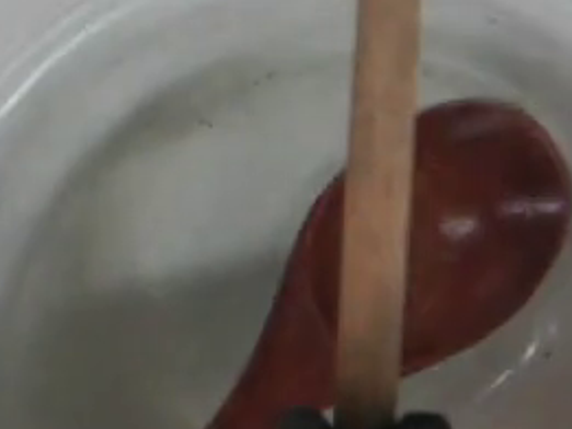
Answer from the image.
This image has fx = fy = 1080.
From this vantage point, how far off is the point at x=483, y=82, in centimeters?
About 18.5 cm.

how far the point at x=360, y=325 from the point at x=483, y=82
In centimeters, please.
8.3 cm

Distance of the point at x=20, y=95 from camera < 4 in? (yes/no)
No.

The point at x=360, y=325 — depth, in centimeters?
The point at x=360, y=325 sits about 11.4 cm away.

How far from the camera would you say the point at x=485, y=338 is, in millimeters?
Depth: 190 mm.

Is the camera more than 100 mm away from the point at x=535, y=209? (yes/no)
Yes.

